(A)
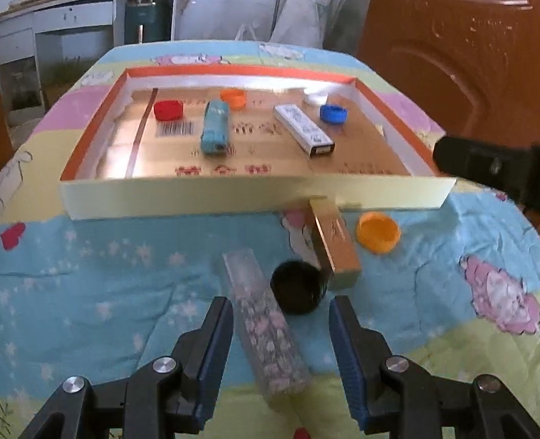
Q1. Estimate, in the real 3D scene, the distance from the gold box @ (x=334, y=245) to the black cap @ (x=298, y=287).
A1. 3.5 cm.

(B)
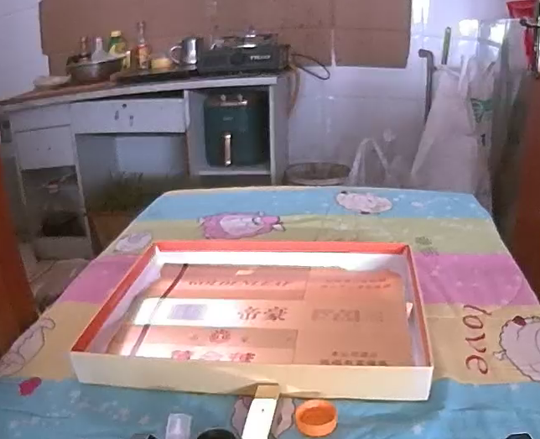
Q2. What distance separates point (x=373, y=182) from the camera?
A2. 157.2 cm.

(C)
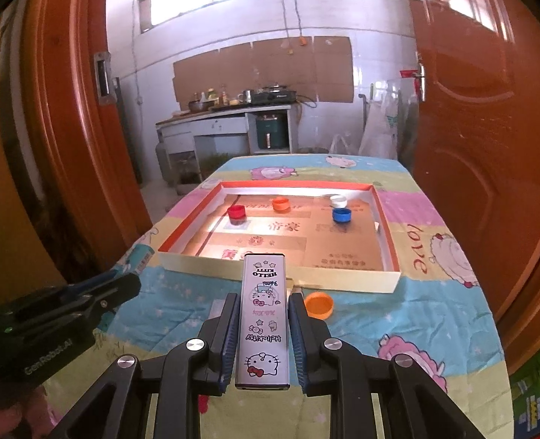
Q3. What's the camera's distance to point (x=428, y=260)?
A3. 26.1 cm.

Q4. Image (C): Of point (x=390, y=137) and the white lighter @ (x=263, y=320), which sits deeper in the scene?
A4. Point (x=390, y=137).

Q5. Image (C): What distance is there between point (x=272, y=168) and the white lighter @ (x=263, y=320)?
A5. 53.2 cm.

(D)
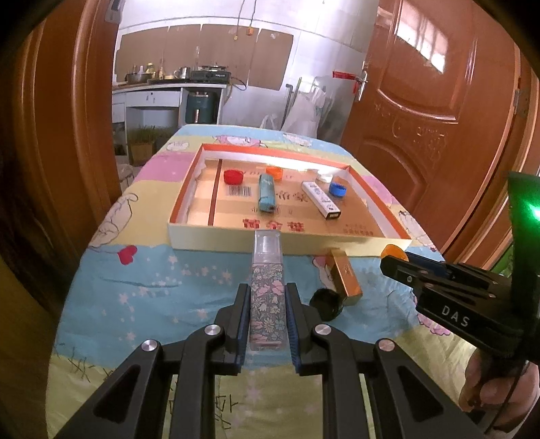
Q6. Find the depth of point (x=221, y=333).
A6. 7.0 cm.

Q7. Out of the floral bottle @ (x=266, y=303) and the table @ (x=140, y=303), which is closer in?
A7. The floral bottle.

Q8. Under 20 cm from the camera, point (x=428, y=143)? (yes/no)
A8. No.

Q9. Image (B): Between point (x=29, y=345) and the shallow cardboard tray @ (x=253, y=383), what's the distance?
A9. 24.5 cm.

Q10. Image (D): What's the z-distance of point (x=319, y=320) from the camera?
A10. 8.3 cm.

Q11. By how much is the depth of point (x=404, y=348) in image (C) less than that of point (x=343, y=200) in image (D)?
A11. 16.9 cm.

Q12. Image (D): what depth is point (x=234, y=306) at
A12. 9.1 cm.

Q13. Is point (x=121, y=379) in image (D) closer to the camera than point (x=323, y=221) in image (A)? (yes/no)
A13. Yes.

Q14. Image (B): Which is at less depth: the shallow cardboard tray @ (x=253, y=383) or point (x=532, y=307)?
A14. The shallow cardboard tray @ (x=253, y=383).

